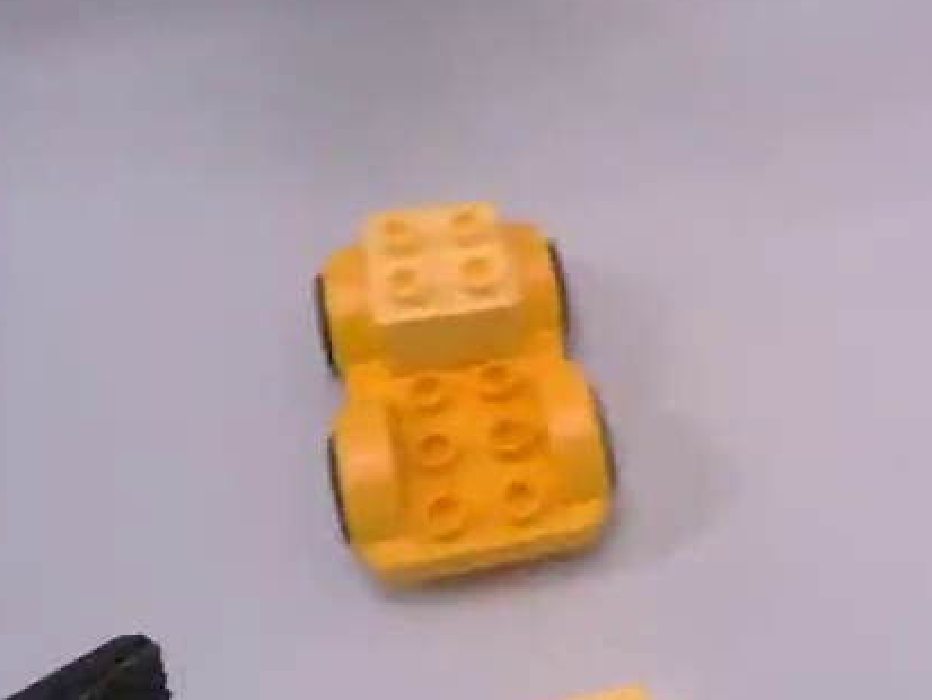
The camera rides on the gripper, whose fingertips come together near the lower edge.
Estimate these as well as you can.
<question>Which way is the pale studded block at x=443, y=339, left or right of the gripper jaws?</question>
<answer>Left.</answer>
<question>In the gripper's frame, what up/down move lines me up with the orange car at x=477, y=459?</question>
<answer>Down by 3.3 cm.</answer>
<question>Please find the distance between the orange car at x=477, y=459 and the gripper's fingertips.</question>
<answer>10.4 cm.</answer>
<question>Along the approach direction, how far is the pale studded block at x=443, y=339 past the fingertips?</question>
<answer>11.4 cm.</answer>
